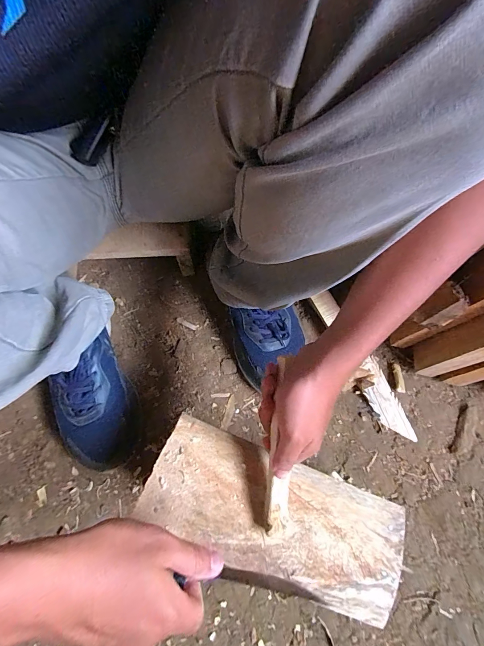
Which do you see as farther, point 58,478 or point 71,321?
point 58,478

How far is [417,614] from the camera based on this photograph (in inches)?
16.12

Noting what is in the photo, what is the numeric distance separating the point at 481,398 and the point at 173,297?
53.7 cm

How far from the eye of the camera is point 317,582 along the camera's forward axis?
320 mm

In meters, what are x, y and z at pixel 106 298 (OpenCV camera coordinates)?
(-0.179, -0.032, 0.424)

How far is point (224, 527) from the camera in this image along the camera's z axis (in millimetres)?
332

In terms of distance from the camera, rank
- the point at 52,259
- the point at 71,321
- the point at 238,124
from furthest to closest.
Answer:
1. the point at 71,321
2. the point at 52,259
3. the point at 238,124

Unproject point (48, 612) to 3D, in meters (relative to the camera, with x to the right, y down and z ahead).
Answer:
(-0.114, 0.170, 0.189)

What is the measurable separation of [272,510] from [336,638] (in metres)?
0.237

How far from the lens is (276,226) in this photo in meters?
0.214

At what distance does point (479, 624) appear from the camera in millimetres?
405

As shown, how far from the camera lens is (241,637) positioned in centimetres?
39.7

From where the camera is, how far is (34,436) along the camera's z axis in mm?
487

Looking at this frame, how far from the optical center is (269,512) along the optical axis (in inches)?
12.53

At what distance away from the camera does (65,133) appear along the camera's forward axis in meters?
0.311

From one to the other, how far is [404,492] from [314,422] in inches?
11.89

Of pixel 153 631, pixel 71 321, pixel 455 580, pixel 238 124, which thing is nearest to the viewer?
pixel 238 124

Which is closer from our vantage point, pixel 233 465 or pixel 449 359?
pixel 233 465

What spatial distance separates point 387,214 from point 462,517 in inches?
19.46

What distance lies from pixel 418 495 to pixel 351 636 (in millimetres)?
196

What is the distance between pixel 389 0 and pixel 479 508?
0.588 meters

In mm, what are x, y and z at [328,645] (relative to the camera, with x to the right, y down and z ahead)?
(107, 399, 398)

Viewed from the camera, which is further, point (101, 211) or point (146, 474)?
point (146, 474)
